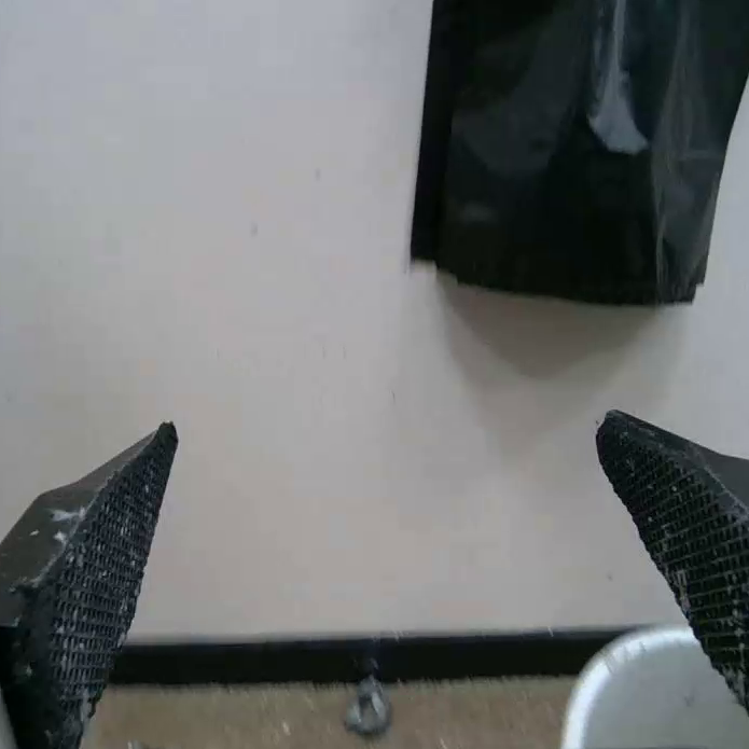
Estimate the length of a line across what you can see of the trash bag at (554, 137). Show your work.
Physical size ≈ 27.7 cm
Edges: (423, 125), (724, 153)
Size in the image = √((724 − 423)² + (153 − 125)²) = 302 px
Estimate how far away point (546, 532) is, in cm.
63.4
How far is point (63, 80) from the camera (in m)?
0.47
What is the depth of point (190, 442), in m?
0.57
